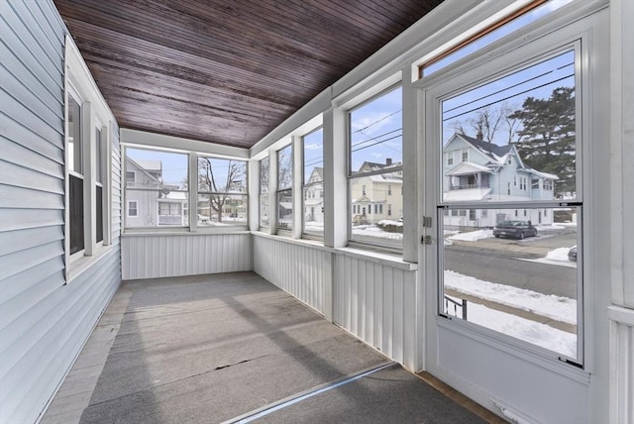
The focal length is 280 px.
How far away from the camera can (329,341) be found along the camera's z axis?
2682mm

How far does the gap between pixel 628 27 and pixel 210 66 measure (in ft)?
9.50

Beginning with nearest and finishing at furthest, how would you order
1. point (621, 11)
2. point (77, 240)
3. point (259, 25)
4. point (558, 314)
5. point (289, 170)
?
point (621, 11), point (558, 314), point (259, 25), point (77, 240), point (289, 170)

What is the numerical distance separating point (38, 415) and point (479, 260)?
2.81m

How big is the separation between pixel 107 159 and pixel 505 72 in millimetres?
4465

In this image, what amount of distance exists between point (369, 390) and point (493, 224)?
1.37 meters

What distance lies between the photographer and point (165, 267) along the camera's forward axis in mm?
5266

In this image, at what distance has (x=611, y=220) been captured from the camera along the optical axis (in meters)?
1.21

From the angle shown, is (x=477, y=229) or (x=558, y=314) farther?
(x=477, y=229)

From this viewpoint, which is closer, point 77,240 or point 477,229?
point 477,229

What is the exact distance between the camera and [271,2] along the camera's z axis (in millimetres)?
1933

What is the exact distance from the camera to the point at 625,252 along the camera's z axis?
1.16 metres

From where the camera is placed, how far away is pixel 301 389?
1956 mm

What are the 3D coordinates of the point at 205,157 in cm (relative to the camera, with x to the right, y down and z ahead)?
(-223, -110, 569)

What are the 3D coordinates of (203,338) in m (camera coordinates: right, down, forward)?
(-1.10, 1.22, 2.76)

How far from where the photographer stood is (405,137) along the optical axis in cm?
225

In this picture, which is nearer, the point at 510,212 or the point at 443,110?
the point at 510,212

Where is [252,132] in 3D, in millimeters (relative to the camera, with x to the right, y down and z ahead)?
(-1109, -1363, 4863)

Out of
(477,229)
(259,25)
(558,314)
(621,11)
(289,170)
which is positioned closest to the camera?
(621,11)

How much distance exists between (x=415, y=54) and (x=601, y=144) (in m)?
1.34

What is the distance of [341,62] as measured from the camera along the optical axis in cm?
269

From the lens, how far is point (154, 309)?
11.7 ft

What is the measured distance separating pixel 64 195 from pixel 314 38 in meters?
2.22
